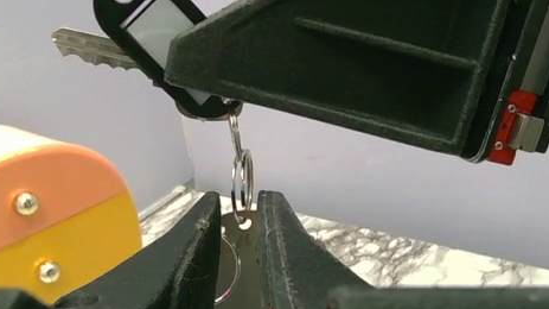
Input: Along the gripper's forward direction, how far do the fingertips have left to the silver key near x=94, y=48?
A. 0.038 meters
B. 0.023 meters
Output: B
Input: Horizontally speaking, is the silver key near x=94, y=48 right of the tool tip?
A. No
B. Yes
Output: A
